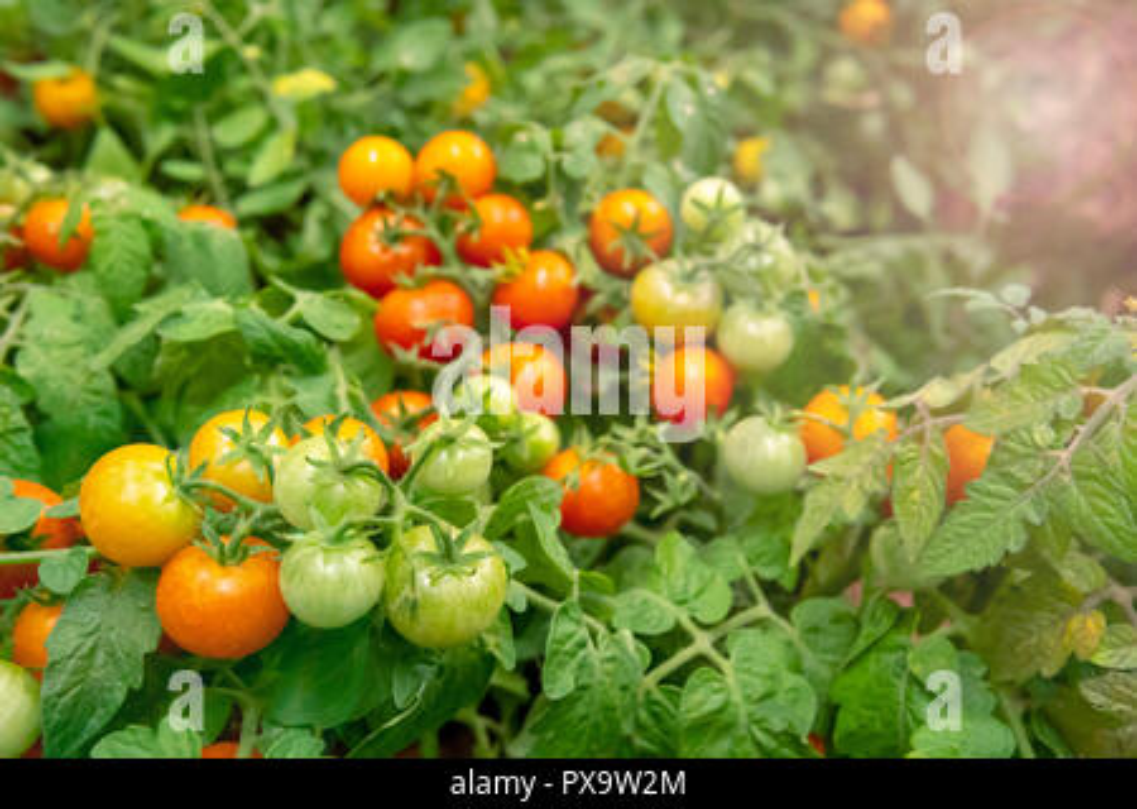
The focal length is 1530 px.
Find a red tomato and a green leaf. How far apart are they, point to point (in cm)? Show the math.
Red tomato: at (382, 251), depth ≈ 49.2 cm
Green leaf: at (97, 658), depth ≈ 37.7 cm
Gap across the image ≈ 12.5 cm
Depth gap = 49.2 - 37.7 = 11.5 cm
Straight-line distance = sqrt(gap across the image^2 + depth gap^2) = sqrt(12.5^2 + 11.5^2) = 17.0 cm
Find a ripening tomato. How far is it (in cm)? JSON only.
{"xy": [223, 602], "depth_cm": 37.0}
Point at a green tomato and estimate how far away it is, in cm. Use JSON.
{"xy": [443, 590], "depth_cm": 36.3}
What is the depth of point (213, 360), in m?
0.459
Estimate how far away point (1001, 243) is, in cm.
66.2
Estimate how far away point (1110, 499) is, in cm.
39.0
